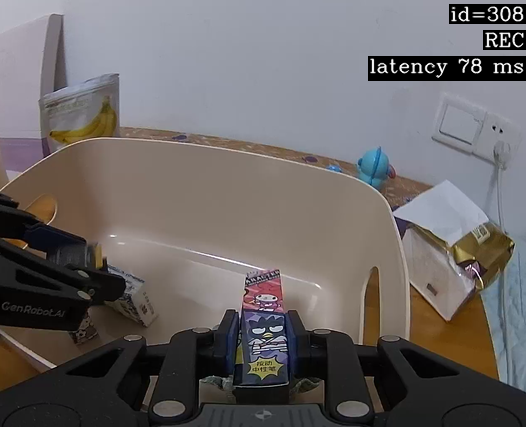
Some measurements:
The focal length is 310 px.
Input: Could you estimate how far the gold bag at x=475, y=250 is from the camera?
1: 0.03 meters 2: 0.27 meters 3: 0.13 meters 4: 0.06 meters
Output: 2
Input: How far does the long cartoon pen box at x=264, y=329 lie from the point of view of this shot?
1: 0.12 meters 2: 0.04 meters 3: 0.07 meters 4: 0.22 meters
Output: 1
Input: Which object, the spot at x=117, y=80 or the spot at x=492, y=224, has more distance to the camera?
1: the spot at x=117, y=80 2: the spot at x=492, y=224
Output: 1
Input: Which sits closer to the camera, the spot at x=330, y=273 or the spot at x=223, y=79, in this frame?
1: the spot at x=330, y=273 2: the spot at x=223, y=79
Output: 1
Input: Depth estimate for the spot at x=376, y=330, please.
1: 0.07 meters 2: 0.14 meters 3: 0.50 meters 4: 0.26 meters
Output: 4
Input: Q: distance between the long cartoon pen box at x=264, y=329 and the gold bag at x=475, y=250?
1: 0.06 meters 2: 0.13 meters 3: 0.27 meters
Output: 3
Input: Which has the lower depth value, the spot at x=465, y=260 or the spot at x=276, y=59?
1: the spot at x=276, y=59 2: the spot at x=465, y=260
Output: 2
